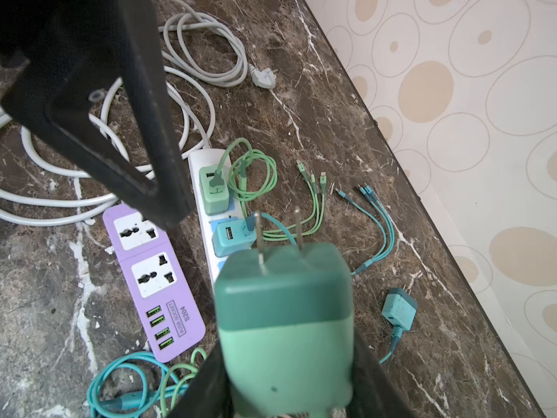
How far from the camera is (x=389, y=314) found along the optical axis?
0.343 meters

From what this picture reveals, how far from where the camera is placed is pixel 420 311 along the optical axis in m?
0.388

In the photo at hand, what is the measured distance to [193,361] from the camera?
0.259 m

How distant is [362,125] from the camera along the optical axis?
1.627ft

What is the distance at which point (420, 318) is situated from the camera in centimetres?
38.4

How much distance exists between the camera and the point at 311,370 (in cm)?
7.1

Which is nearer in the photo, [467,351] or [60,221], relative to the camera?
[60,221]

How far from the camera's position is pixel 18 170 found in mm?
268

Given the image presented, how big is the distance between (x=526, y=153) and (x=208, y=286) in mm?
516

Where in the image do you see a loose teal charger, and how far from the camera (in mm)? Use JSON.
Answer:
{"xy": [400, 307], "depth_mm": 346}

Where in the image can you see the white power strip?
[197,163]

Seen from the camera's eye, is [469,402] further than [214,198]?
Yes

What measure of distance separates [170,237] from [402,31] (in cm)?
54.6

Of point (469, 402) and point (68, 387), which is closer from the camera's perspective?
point (68, 387)

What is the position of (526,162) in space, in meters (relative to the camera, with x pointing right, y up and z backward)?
(0.402, 0.070, -0.356)

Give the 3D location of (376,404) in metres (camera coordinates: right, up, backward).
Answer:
(0.026, -0.048, -0.060)

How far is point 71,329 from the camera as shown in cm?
24.0

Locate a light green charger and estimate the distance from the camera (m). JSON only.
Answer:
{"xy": [214, 190], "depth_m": 0.254}

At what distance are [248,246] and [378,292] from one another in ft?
0.793

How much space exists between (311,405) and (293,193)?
1.035 feet
